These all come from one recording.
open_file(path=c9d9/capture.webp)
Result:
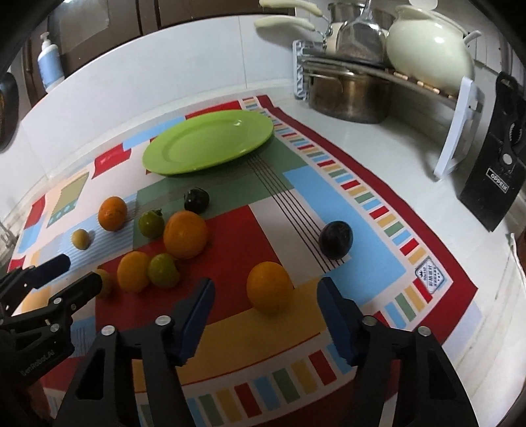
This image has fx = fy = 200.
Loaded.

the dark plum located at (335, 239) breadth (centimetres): 3.0
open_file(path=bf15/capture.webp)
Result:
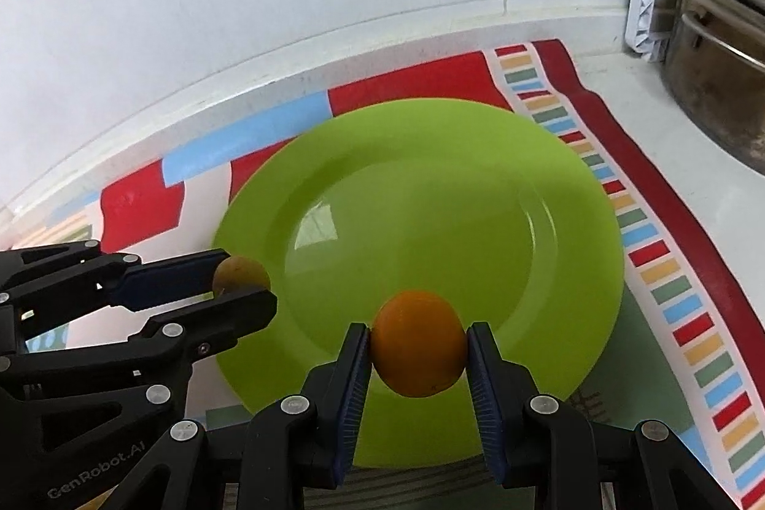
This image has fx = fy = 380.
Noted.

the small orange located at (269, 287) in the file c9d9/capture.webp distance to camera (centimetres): 12.1
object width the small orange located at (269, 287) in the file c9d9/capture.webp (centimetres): 3.0
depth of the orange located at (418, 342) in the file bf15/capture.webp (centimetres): 10.6
